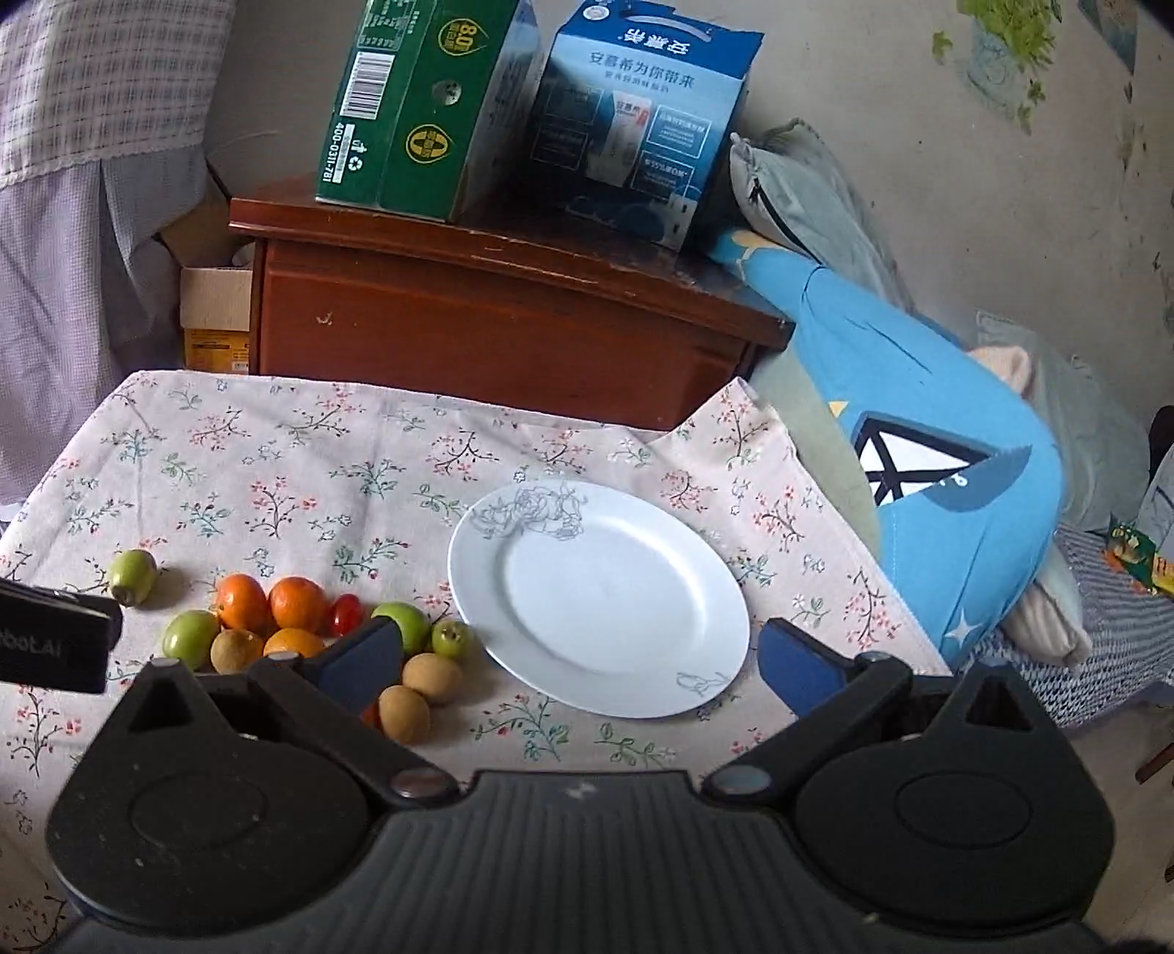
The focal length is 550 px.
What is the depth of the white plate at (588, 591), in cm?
35.3
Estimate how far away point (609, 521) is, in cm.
41.5
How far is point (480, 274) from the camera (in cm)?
40.4
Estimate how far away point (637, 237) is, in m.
0.581
